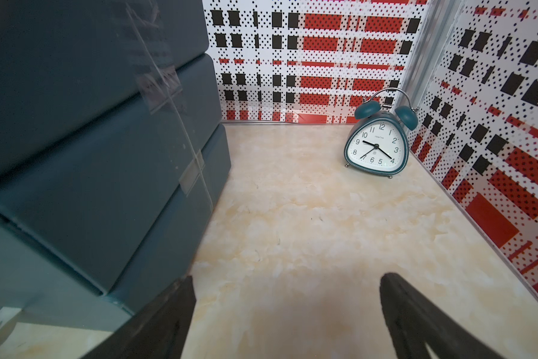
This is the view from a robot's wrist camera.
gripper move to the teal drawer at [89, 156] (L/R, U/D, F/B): 9 cm to the left / 5 cm up / 3 cm forward
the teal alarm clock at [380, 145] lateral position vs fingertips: 13 cm to the right
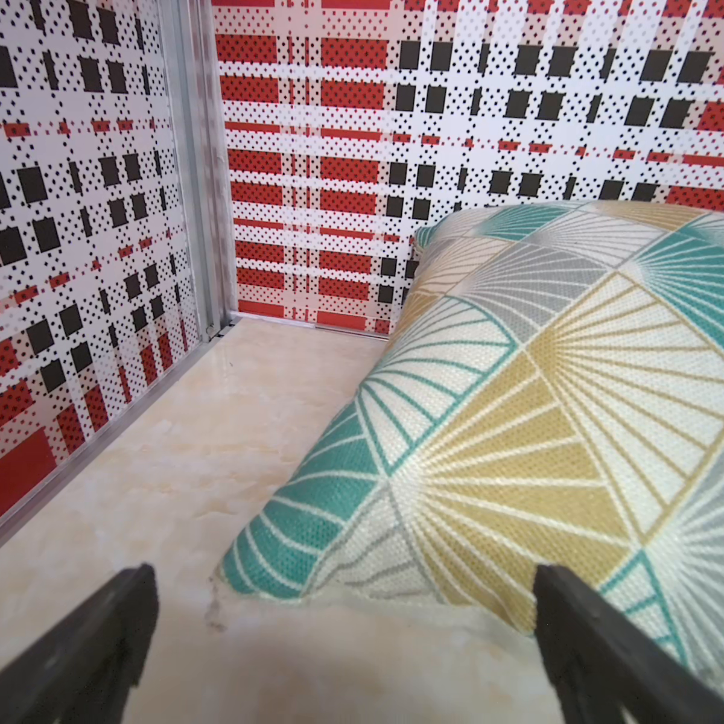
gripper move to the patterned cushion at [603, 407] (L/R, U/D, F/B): 9 cm to the right / 1 cm up / 6 cm forward
